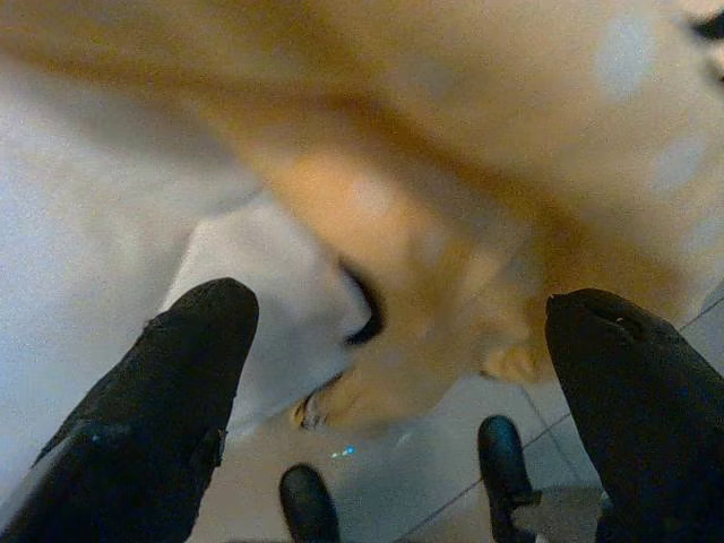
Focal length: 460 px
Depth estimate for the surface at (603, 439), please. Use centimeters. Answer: Looks like 7.9 centimeters.
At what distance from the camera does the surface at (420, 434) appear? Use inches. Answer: It's roughly 27.3 inches from the lens.
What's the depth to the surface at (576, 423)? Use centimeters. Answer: Estimated at 8.7 centimeters.
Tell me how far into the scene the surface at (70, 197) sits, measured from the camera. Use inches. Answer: The surface at (70, 197) sits about 5.2 inches away.
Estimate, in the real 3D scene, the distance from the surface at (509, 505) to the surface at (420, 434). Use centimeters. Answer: 15.3 centimeters
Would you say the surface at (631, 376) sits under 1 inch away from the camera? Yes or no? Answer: no
